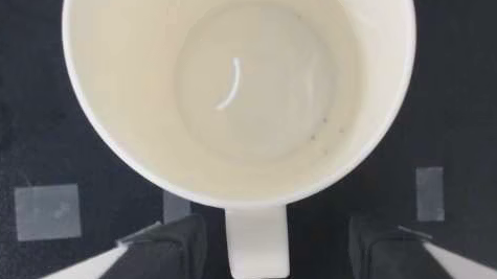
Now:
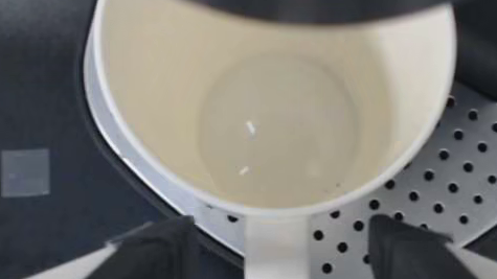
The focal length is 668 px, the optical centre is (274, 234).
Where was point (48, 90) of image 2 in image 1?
out of view
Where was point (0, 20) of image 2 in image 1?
out of view
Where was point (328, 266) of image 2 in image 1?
out of view
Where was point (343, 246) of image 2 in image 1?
out of view
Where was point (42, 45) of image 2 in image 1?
out of view
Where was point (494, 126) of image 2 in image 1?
out of view
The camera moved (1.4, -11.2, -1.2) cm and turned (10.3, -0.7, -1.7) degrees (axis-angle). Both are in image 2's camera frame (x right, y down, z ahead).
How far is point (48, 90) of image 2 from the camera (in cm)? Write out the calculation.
Same point in image 1: out of view, so can't triangulate
Estimated depth ≈ 26.5 cm
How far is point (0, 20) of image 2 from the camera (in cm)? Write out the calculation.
Same point in image 1: out of view, so can't triangulate
Estimated depth ≈ 26.8 cm
